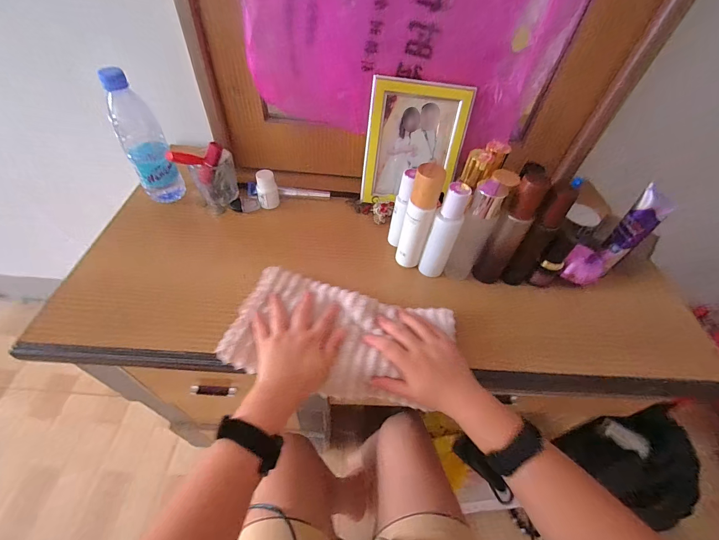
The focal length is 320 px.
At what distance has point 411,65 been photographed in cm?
52.2

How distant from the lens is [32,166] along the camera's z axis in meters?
1.193

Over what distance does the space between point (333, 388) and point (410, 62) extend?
51.0 cm

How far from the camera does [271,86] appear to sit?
486 mm

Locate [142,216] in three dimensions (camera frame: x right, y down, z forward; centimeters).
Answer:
(-38.9, -9.7, 57.7)

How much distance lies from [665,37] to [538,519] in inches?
25.63

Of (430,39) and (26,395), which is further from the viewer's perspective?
(26,395)

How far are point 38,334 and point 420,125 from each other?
0.637 metres

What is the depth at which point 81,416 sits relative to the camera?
1021 millimetres

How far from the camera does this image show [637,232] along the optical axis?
1.602 ft

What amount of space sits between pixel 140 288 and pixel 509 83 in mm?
671

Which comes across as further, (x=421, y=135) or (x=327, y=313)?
(x=421, y=135)

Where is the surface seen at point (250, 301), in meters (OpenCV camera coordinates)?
(-0.156, 0.046, 0.460)

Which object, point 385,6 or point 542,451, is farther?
point 385,6

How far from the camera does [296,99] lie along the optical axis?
1.678 ft

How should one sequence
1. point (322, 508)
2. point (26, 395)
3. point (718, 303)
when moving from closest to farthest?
point (322, 508) < point (718, 303) < point (26, 395)

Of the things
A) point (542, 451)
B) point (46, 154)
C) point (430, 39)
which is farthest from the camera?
point (46, 154)

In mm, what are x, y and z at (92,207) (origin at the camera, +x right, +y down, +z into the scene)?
(-1115, -262, 1344)

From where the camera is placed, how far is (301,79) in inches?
19.57

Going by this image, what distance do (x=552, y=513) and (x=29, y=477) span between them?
1351 mm

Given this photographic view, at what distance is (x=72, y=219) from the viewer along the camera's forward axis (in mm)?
1304

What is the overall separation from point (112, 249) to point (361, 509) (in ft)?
2.574

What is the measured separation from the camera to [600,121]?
1.825 feet
